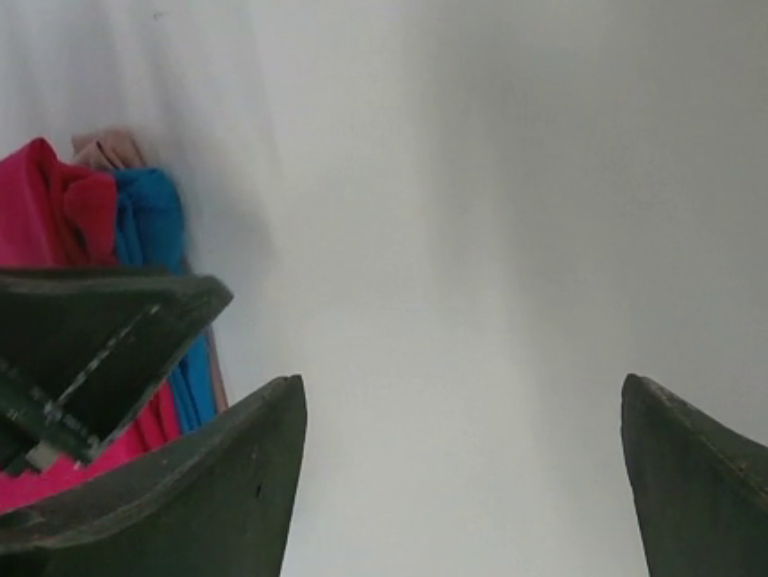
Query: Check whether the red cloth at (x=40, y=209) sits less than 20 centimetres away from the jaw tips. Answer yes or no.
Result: No
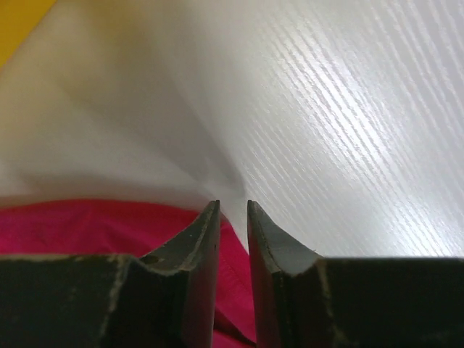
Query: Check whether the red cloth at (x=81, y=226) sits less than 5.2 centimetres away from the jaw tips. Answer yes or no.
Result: No
